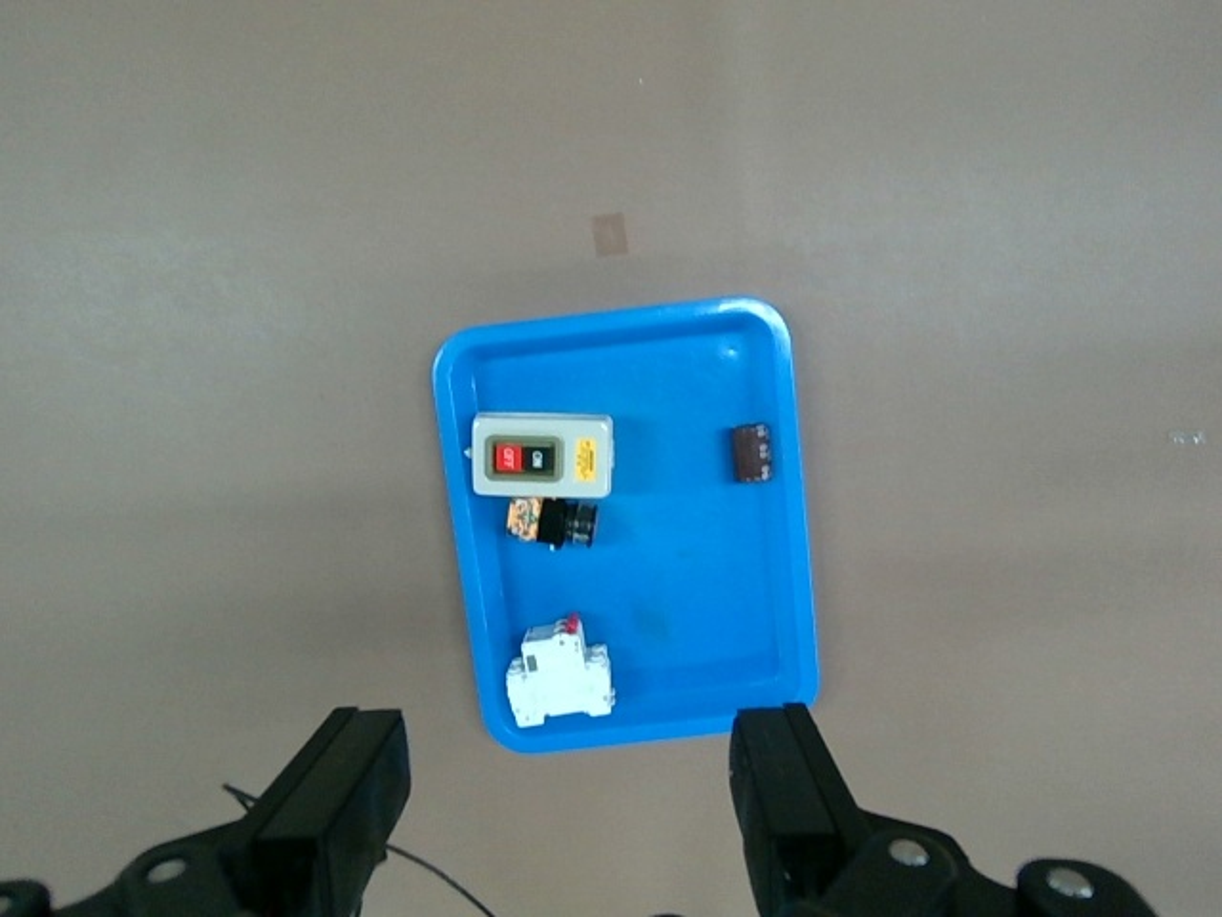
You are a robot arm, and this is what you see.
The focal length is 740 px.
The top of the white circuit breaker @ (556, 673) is 4.0 cm above the work surface.
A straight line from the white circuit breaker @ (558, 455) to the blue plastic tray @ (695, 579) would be 15.8 cm long.
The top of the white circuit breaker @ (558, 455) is 5.6 cm above the work surface.
